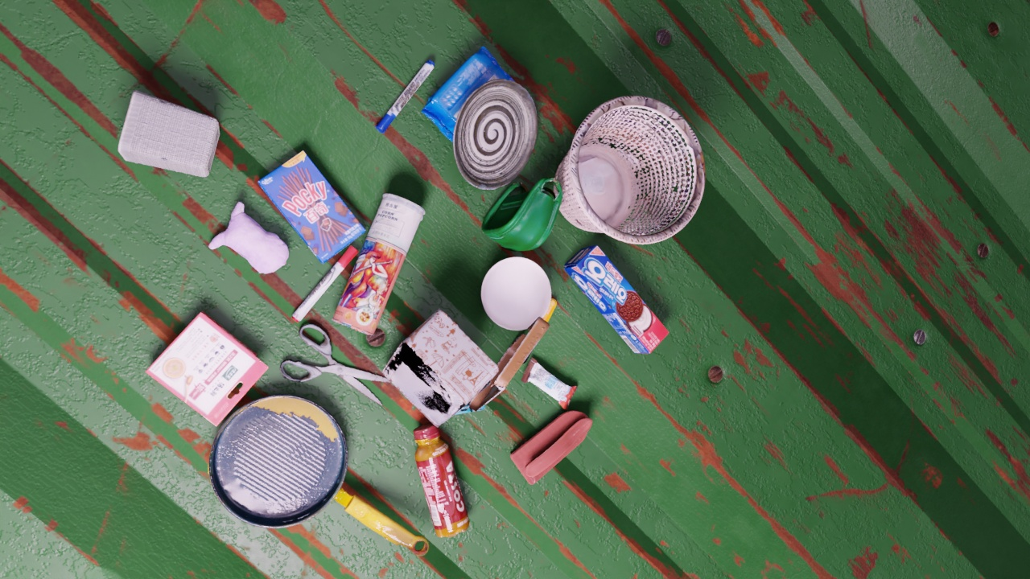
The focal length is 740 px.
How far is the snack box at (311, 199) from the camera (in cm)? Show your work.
Edge pixels: (280, 165), (345, 247)
Physical span ≈ 16.2 cm
Span in the image = √((345 − 280)² + (247 − 165)²) = 105 px
Distance from the camera = focal length × physical span ÷ span in the image = 740 × 16.2 ÷ 105 = 114.2 cm
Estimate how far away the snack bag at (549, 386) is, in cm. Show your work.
Edge pixels: (525, 368), (571, 398)
Physical span ≈ 9.3 cm
Span in the image = √((571 − 525)² + (398 − 368)²) = 55 px
Distance from the camera = focal length × physical span ÷ span in the image = 740 × 9.3 ÷ 55 = 125.1 cm
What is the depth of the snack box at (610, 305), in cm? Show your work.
Edge pixels: (576, 252), (656, 348)
Physical span ≈ 21.4 cm
Span in the image = √((656 − 576)² + (348 − 252)²) = 125 px
Distance from the camera = focal length × physical span ÷ span in the image = 740 × 21.4 ÷ 125 = 126.7 cm
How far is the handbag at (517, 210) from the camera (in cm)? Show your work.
Edge pixels: (485, 216), (556, 216)
Physical span ≈ 11.6 cm
Span in the image = 556 − 485 = 71 px
Distance from the camera = focal length × physical span ÷ span in the image = 740 × 11.6 ÷ 71 = 120.9 cm
